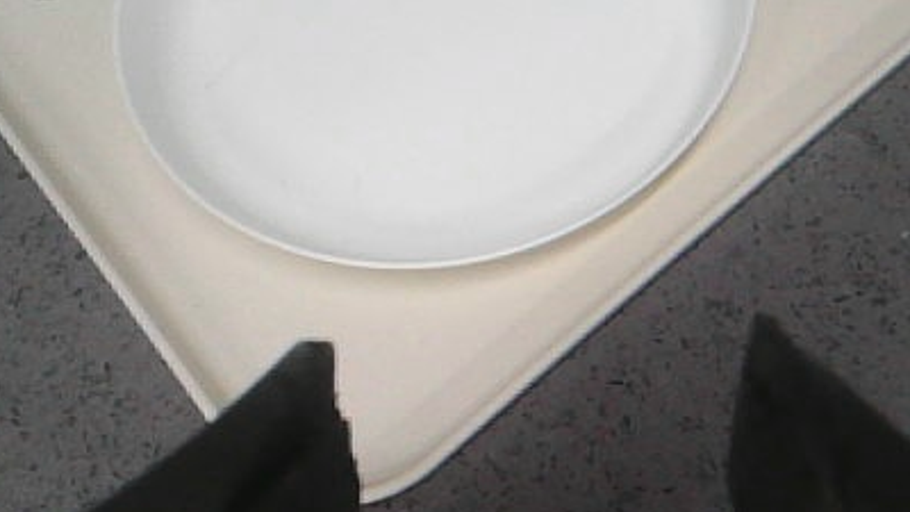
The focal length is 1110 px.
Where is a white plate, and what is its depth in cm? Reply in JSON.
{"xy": [437, 1], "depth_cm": 33.8}
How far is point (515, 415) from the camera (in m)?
0.280
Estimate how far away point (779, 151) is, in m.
0.304
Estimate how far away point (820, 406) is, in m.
0.099
